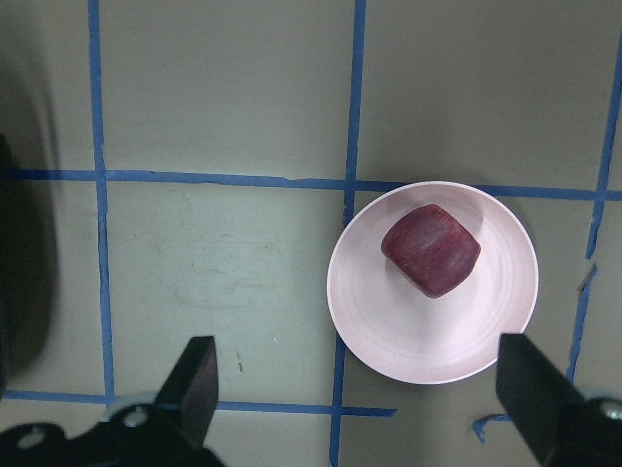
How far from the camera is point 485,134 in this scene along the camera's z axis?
0.437m

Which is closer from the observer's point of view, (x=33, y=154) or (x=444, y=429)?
(x=33, y=154)

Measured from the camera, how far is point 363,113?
0.437m

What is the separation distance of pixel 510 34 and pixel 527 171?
0.126 m

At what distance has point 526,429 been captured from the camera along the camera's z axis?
0.123m

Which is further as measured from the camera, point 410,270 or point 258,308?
point 258,308

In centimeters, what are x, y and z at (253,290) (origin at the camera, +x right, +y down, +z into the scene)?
(-5.8, 5.7, 47.3)

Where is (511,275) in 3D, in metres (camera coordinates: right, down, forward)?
(0.194, 0.041, 0.449)

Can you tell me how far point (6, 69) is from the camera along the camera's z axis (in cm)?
43.9

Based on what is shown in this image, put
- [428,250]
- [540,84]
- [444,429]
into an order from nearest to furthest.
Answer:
[428,250]
[540,84]
[444,429]

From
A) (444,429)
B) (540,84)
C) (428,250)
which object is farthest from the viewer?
(444,429)

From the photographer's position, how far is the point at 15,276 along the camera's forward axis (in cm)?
47.7

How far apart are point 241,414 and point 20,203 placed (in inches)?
12.13

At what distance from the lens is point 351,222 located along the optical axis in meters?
0.428

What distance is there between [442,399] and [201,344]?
416mm

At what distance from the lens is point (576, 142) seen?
0.435 metres

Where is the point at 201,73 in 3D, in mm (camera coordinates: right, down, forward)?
(-101, -148, 435)

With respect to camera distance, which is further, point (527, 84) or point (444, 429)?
point (444, 429)

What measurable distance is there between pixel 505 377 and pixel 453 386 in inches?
14.94

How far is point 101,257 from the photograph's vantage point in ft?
1.546

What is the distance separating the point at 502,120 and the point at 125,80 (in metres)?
0.353

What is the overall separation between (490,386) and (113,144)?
1.476 ft

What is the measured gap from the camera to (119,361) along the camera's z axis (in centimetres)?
49.3
